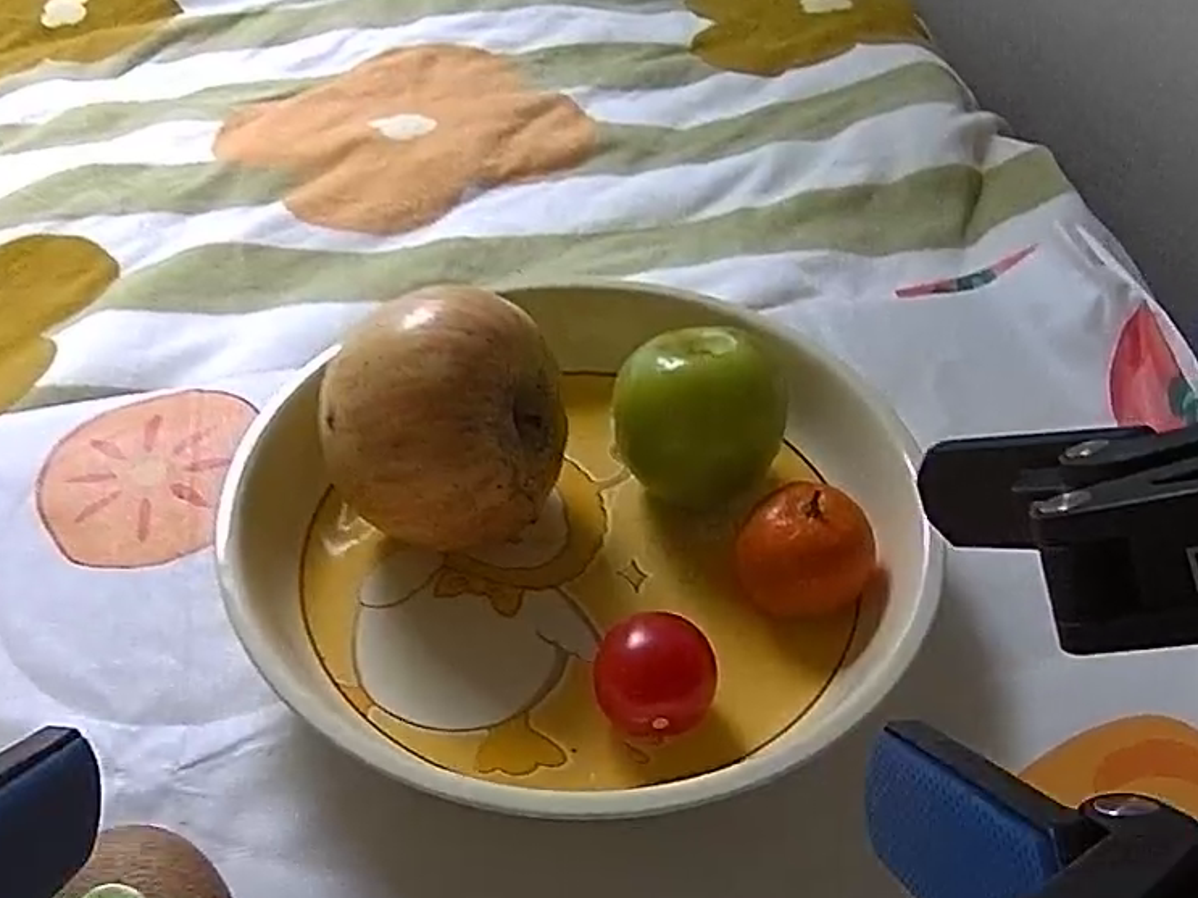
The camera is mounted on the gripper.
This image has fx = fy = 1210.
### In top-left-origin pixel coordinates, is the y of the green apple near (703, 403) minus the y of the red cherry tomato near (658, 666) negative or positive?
negative

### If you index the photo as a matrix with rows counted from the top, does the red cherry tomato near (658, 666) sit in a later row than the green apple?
yes

